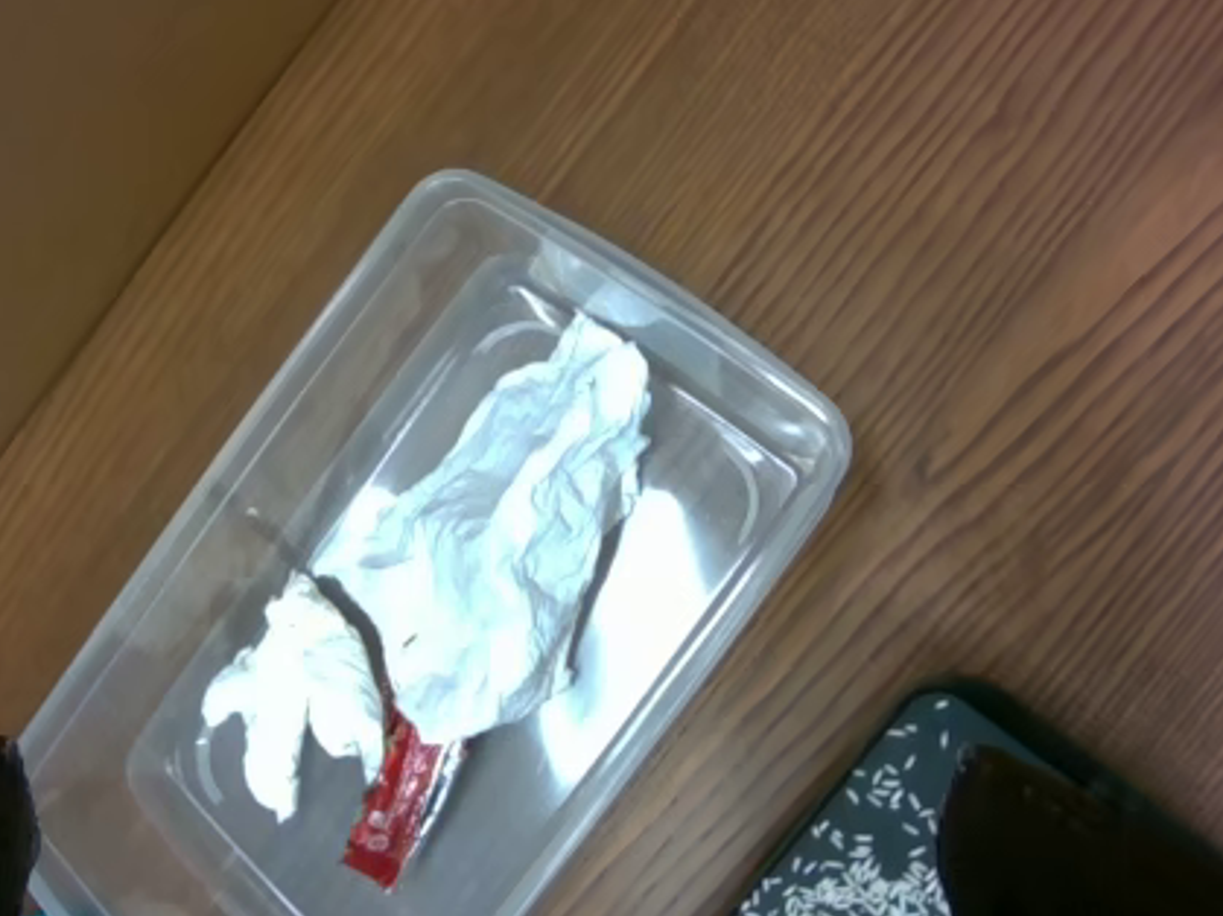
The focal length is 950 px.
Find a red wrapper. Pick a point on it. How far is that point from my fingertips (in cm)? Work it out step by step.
Where the fingertips would meet: pixel (480, 793), depth: about 9.5 cm
Red wrapper: pixel (404, 800), depth: about 38.7 cm
Ahead = object depth - fingertip depth = 38.7 - 9.5 = 29.2 cm
Right of the fingertips: about -3.2 cm
Down from the fingertips: about 11.1 cm
Straight-line distance = sqrt(ahead^2 + right^2 + down^2) = sqrt(29.2^2 + (-3.2)^2 + 11.1^2) = 31.4 cm
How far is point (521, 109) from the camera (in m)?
0.464
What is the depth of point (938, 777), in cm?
35.1
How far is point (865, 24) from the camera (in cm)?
41.8
